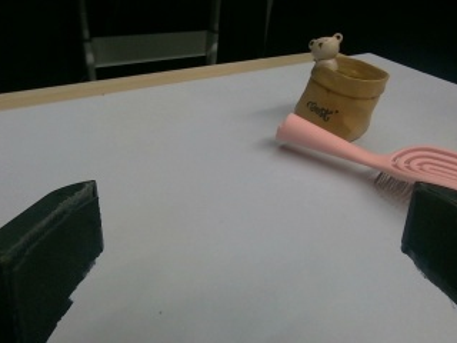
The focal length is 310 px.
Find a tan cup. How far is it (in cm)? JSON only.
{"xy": [340, 96], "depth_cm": 31.8}
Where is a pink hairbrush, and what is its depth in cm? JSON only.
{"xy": [432, 165], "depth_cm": 27.9}
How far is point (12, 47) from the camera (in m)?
1.252
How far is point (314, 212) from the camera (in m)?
0.259
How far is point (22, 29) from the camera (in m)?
1.237
